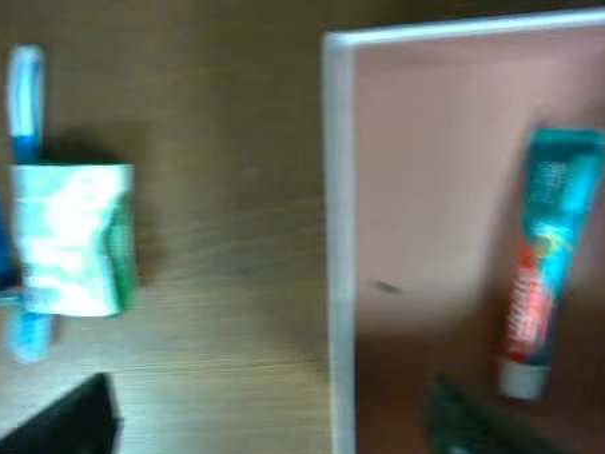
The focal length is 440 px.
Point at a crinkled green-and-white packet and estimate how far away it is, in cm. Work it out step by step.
Pixel: (74, 206)
Edge pixels: (74, 164), (74, 315)
Apparent size = 315 − 164 = 151 px
Real size ≈ 8.3 cm
Depth = focal length × real size / apparent size = 440 × 8.3 / 151 = 24.2 cm
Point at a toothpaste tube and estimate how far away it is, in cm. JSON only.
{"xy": [569, 152], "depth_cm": 21.4}
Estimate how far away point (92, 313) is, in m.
0.240
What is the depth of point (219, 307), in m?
0.267
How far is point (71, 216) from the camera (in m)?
0.229
